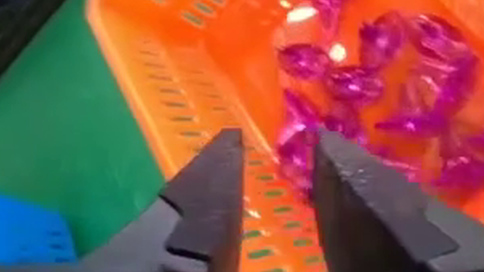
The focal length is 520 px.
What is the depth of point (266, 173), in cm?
20.4
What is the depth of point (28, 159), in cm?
30.4
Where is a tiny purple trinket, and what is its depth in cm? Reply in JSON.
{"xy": [303, 60], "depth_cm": 21.2}
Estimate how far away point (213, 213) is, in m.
0.070
